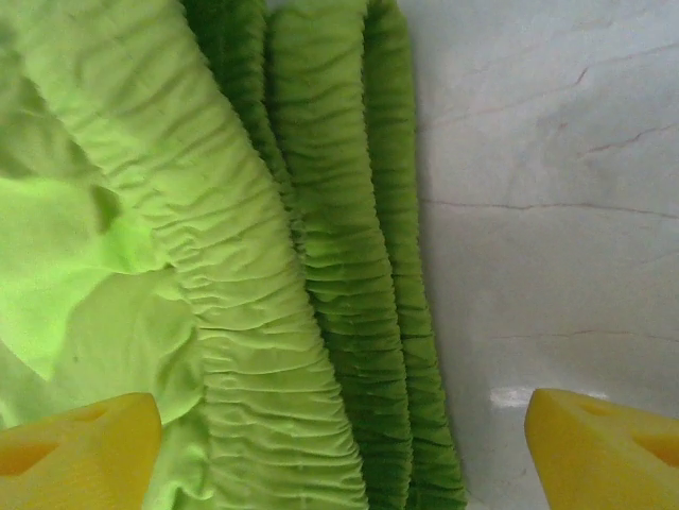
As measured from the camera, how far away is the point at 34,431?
0.239 ft

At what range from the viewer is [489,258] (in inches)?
4.24

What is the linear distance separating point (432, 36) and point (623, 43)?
0.041 meters

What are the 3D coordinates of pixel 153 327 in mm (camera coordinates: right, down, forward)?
(-58, 23, 132)

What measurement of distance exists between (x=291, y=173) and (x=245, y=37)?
32 millimetres

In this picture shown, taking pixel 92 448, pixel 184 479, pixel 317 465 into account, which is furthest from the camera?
pixel 184 479

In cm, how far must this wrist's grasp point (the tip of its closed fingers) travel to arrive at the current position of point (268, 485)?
2.4

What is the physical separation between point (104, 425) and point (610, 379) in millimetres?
111

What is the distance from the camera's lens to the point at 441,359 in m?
0.121

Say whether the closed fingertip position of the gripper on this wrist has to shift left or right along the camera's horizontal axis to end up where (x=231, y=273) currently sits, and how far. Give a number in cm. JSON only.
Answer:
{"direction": "left", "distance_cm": 2.3}

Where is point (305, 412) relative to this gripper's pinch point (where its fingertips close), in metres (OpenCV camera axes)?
(-0.008, -0.001, -0.002)

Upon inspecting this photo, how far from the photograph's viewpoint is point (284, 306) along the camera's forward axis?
8.9 cm

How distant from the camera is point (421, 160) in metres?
0.111

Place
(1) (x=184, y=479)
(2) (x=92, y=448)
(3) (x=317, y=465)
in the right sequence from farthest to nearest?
(1) (x=184, y=479)
(3) (x=317, y=465)
(2) (x=92, y=448)

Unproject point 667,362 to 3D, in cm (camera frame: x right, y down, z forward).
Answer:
(7.5, 2.4, 9.3)

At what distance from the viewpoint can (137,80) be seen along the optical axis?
0.251 feet

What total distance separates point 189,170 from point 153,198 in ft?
0.038

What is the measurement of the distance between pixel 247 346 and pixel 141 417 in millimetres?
26

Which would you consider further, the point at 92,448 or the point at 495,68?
the point at 495,68

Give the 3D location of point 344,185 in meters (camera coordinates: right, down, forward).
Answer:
(0.002, -0.017, 0.098)

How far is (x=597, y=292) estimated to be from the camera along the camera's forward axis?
0.097 metres

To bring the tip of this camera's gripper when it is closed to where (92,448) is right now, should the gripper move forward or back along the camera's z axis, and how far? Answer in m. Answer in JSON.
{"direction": "back", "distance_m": 0.022}

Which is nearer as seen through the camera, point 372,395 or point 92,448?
point 92,448

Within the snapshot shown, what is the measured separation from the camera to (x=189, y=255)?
9.1 centimetres

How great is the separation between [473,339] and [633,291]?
0.039 meters

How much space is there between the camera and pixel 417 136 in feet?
0.362
